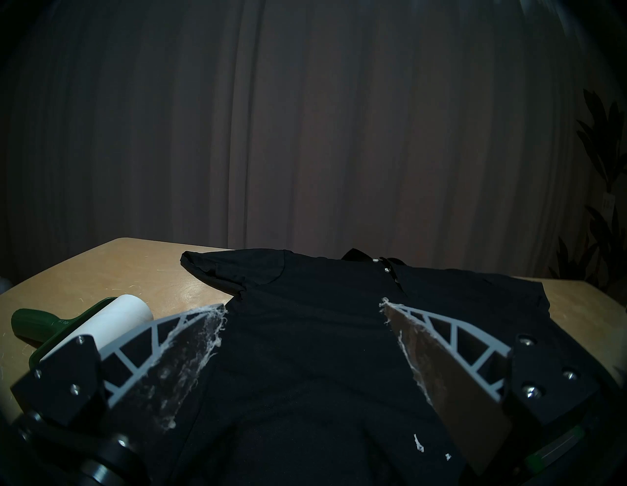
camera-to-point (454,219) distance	104.6 cm
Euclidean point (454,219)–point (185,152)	122.3 cm
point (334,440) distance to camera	13.4 cm
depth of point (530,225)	100.8 cm
